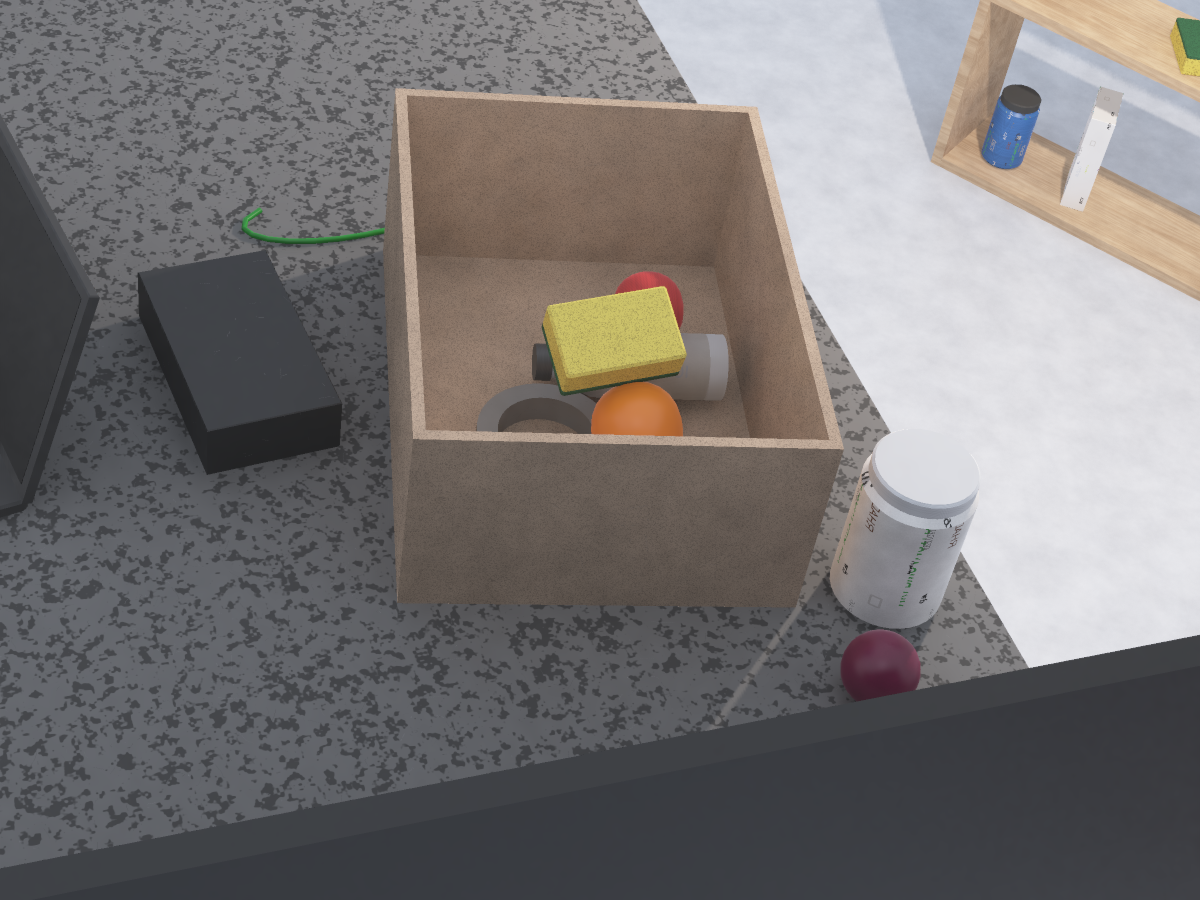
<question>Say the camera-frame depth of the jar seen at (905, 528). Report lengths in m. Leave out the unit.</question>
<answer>1.48</answer>
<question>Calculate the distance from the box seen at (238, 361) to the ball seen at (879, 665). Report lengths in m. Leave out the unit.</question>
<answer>0.54</answer>
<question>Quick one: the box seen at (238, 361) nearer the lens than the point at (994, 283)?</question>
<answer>Yes.</answer>
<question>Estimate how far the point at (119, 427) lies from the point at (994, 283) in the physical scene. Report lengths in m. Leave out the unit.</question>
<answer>1.86</answer>
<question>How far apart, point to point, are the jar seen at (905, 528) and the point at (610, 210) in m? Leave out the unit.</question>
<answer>0.45</answer>
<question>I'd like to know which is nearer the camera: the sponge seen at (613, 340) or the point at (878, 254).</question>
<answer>sponge seen at (613, 340)</answer>
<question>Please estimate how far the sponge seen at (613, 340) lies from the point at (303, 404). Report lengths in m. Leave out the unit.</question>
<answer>0.24</answer>
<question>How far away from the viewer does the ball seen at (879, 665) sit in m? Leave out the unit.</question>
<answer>1.47</answer>
